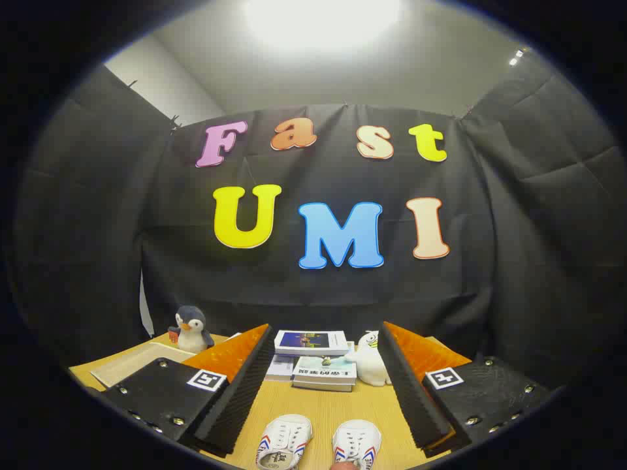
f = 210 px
the penguin toy at (191, 329) to the small white soft toy at (371, 359) dist	54.4 cm
distance camera to the penguin toy at (191, 329)	53.3 cm
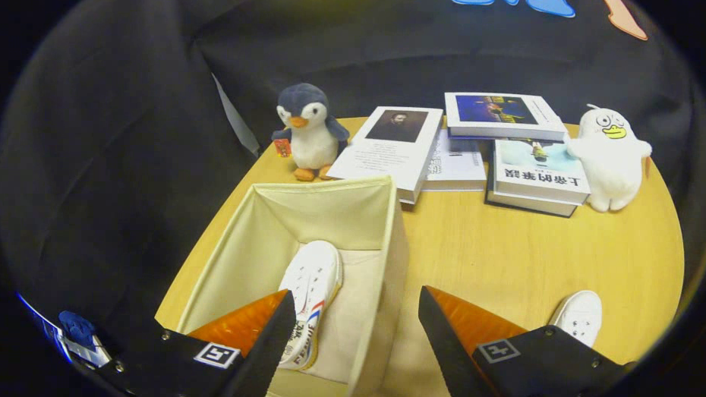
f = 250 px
the round wooden bench at (515, 256) to point (401, 199) dist	21.6 cm
distance camera to the penguin plush at (310, 131)	47.6 cm
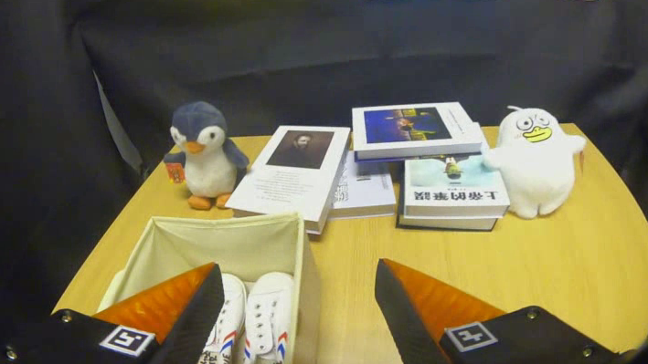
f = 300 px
the storage box at (217, 250) to the penguin toy at (203, 155) dist	23.4 cm
distance camera to the white duck toy at (536, 160)	39.6 cm
